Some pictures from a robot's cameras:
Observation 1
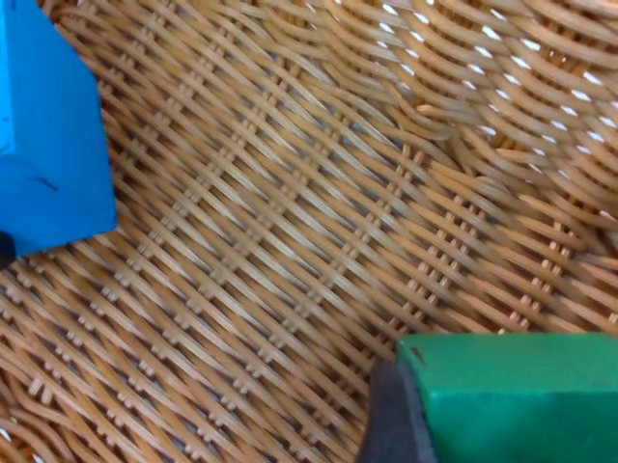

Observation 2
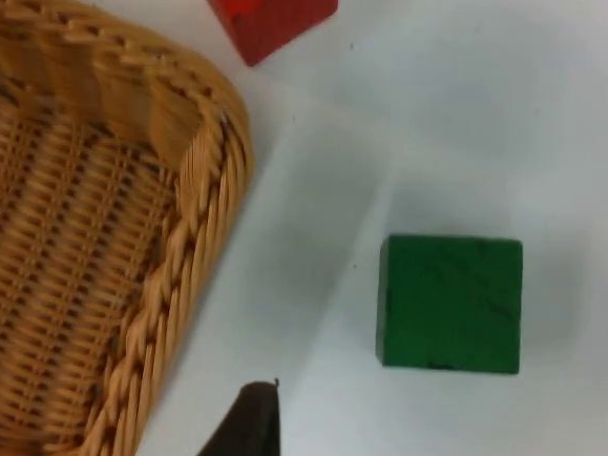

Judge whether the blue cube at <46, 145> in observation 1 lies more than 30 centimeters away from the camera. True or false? false
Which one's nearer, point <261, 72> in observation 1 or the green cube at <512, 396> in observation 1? Pretty sure it's the green cube at <512, 396> in observation 1.
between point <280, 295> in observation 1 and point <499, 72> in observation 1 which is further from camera Point <280, 295> in observation 1, by depth.
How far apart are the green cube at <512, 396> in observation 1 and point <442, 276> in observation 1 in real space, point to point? Roughly 5.6 centimeters in a straight line.
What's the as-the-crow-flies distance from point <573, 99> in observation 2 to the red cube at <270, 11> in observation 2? About 14.0 centimeters, straight-line.
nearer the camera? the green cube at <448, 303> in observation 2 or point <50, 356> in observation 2 The green cube at <448, 303> in observation 2 is nearer the lens.
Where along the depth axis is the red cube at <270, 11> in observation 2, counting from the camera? 25.9 centimeters, roughly.
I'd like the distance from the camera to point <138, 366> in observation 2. It's 22.0 centimeters away.
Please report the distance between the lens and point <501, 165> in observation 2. I'd say 28.7 centimeters.
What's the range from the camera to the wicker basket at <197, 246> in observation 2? Around 22.1 centimeters.
